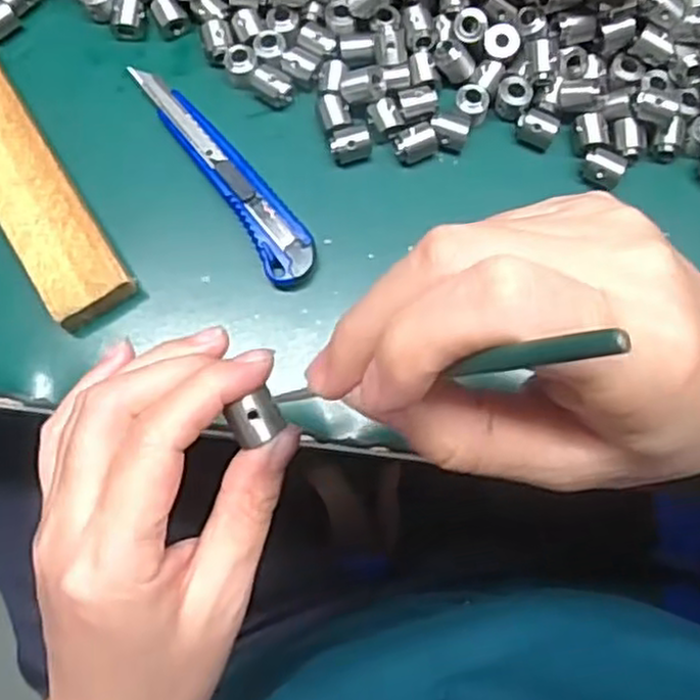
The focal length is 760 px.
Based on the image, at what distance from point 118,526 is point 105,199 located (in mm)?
182

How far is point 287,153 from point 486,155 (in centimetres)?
9.6

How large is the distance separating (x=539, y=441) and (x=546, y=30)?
9.22 inches

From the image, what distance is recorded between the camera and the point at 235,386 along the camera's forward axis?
0.23 meters

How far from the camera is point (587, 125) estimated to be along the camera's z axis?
0.34 m

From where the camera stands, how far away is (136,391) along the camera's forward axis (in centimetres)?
23.7

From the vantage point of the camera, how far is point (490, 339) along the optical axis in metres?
0.14

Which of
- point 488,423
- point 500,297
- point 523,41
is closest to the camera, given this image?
point 500,297

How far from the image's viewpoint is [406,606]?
43.5cm

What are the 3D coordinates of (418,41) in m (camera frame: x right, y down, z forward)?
(0.033, -0.150, 0.342)

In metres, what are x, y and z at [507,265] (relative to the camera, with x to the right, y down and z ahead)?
(0.030, -0.017, 0.143)

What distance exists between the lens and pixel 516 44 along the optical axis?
1.109 ft

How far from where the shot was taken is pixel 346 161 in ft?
1.14

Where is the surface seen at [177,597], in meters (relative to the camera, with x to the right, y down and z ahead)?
(-0.050, 0.069, 0.239)

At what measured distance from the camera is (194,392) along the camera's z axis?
230 millimetres

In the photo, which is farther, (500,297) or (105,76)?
(105,76)

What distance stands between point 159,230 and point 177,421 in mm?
149

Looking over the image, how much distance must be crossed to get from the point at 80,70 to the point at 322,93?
0.12 metres

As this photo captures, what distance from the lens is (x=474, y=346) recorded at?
0.14 metres

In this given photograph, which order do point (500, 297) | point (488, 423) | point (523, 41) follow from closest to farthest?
point (500, 297) → point (488, 423) → point (523, 41)

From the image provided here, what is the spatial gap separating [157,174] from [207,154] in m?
0.03

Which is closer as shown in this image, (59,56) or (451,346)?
(451,346)

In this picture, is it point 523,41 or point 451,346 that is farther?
point 523,41
